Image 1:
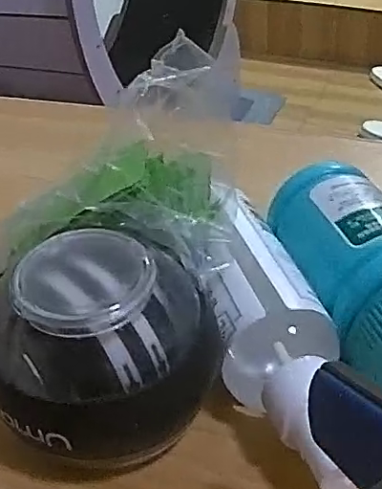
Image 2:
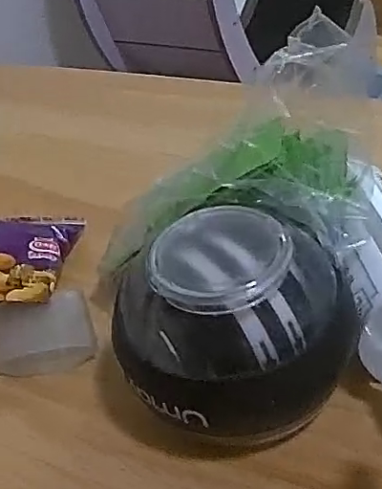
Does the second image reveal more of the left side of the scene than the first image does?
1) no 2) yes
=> 2
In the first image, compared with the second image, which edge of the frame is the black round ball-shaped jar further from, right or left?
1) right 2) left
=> 1
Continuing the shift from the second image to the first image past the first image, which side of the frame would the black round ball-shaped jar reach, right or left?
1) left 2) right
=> 1
